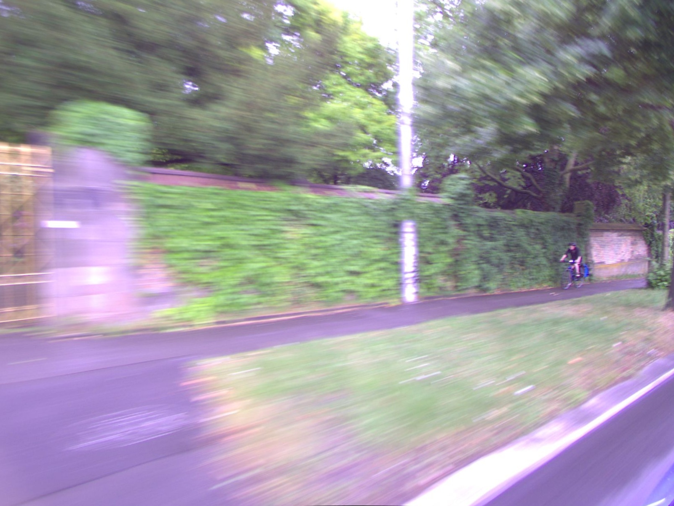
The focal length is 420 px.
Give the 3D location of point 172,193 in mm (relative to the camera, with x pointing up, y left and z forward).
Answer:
(928, 2636, 6879)

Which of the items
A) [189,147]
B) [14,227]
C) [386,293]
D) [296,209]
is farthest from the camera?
[386,293]

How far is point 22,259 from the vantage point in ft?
19.7

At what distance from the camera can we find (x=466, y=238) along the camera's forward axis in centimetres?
1152

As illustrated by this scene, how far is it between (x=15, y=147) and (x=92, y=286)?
6.73 feet

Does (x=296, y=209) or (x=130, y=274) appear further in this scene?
(x=296, y=209)

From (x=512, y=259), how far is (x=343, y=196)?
6821mm

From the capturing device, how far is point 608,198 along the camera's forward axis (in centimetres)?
2443

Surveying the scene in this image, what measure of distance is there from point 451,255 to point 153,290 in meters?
7.54

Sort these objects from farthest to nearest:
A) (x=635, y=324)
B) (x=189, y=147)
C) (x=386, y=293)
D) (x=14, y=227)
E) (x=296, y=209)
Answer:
(x=386, y=293) > (x=189, y=147) > (x=296, y=209) > (x=635, y=324) > (x=14, y=227)

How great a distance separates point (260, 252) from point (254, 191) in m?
1.11

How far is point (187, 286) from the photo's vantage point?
7188 millimetres

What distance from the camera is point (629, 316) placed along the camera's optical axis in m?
7.23

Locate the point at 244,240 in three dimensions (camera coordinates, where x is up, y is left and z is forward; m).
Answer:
(0.23, 1.66, 7.63)

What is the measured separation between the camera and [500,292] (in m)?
12.2

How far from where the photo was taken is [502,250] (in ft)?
41.1

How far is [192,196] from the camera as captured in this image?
23.2ft

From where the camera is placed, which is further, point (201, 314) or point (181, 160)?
point (181, 160)

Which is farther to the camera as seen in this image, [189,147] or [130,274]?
[189,147]

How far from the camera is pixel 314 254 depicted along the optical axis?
8.65 m

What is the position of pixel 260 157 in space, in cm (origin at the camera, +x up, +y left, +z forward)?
(191, 157, 878)

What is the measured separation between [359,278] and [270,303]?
218 cm

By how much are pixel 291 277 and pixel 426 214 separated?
418 centimetres
